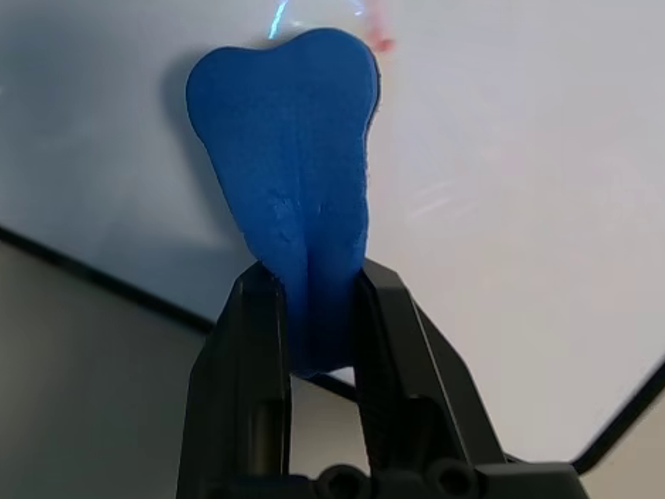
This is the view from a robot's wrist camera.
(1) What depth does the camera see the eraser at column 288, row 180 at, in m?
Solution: 0.116 meters
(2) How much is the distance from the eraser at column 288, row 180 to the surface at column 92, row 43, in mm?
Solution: 70 millimeters
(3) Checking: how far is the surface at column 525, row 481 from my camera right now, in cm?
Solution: 7.0 centimeters
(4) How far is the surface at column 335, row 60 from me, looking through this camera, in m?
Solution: 0.112 meters
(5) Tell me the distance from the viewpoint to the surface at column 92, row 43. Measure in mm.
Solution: 141 millimeters
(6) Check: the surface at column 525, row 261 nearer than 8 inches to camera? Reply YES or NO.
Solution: YES
